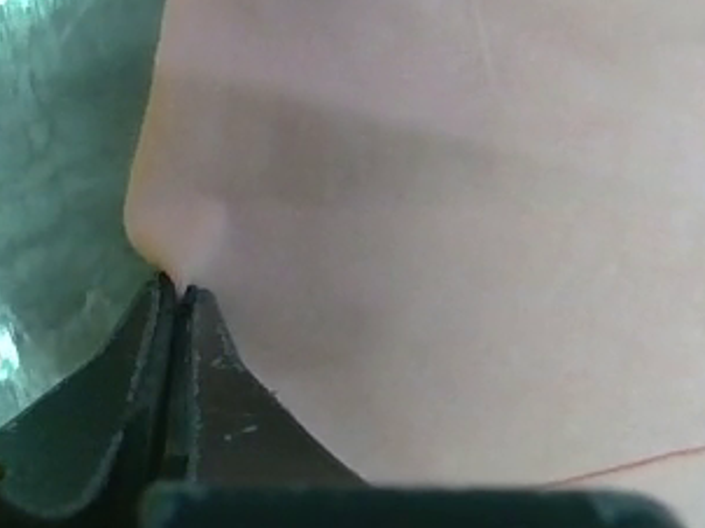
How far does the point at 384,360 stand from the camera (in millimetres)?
166

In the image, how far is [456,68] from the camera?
0.146 meters

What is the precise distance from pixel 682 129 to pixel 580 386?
49 millimetres

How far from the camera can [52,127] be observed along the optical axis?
0.138 meters

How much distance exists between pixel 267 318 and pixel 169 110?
40 millimetres

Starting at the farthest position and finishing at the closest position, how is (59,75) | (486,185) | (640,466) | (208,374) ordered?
1. (640,466)
2. (486,185)
3. (59,75)
4. (208,374)

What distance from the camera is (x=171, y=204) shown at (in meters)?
0.147

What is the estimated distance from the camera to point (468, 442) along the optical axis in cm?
17.4

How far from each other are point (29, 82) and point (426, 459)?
0.320 ft

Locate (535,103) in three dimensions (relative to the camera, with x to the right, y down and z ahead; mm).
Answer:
(29, -26, 152)

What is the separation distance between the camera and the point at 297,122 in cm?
14.5

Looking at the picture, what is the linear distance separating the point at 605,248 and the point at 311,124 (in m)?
0.056

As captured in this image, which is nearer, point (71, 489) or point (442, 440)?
point (71, 489)

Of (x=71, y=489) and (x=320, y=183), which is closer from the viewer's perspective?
(x=71, y=489)

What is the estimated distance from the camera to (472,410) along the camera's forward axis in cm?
17.2

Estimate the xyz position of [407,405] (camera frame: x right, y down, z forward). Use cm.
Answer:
(0.9, 2.5, 17.0)

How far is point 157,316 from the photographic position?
12.5 centimetres
